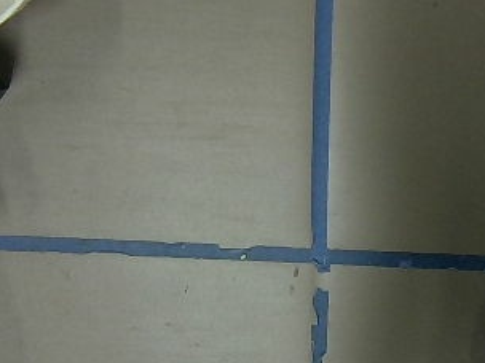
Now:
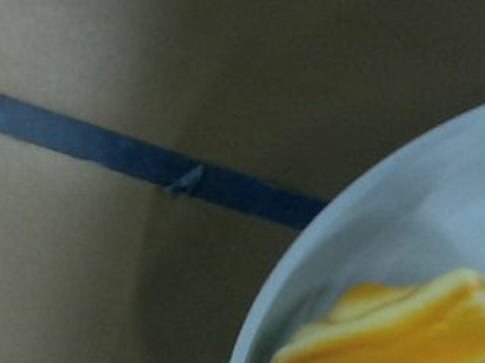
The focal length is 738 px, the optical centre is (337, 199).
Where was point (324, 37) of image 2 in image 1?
out of view
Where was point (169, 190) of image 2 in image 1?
[484, 271]
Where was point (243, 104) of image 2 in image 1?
out of view
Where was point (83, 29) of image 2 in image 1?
[440, 220]
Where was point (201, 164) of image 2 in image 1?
out of view
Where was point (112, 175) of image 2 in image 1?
[460, 273]
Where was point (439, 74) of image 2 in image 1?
out of view
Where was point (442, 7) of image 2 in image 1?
out of view
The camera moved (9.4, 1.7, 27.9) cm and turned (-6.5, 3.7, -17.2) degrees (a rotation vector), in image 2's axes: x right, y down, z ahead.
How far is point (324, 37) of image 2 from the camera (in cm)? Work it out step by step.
In image 1: out of view, so can't triangulate
Depth by eye ≈ 16.9 cm
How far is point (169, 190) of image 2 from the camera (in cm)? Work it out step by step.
In image 1: (484, 271)
Lens distortion: small
Corrected for the turn = (484, 271) rotated by (6.5, -3.7, 17.2) degrees = (420, 220)
Parallax in x = 420 − 169 = 251 px
Pixels from centre = 420 − 337 = 83 px
Depth = (focal length × move right − pixels from centre × move ahead) ÷ parallax = (738 × 9.4 − 83 × 27.9) ÷ 251 = (6937.2 − 2315.7) ÷ 251 = 4621.5 ÷ 251 = 18.4 cm
